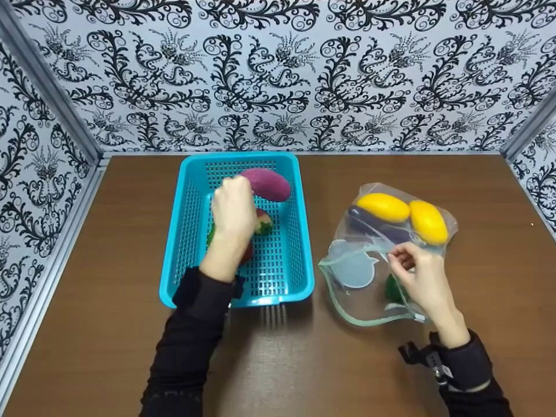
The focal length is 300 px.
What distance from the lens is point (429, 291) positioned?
0.415 metres

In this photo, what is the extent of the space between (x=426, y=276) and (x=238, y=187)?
290 millimetres

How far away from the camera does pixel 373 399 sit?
51.1cm

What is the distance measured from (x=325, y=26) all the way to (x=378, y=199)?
0.377m

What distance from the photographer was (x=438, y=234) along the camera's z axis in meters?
0.652

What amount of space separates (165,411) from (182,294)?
0.422 ft

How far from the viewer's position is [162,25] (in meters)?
0.583

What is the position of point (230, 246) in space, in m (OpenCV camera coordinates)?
(-0.062, 0.049, 0.394)

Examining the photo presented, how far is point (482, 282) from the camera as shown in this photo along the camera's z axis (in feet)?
2.125

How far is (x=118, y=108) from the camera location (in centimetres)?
75.9

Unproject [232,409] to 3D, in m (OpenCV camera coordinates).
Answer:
(-0.074, 0.328, 0.498)

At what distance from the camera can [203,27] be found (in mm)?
584

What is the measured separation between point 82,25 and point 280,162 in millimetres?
475

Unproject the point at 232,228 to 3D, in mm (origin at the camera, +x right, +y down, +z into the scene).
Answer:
(-60, 26, 398)

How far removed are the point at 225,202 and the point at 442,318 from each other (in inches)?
13.05

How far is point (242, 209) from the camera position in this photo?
1.333 feet

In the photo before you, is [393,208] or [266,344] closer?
[266,344]

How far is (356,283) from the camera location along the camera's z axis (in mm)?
616

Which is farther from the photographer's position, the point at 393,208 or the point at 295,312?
the point at 393,208

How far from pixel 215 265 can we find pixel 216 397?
27.3 centimetres
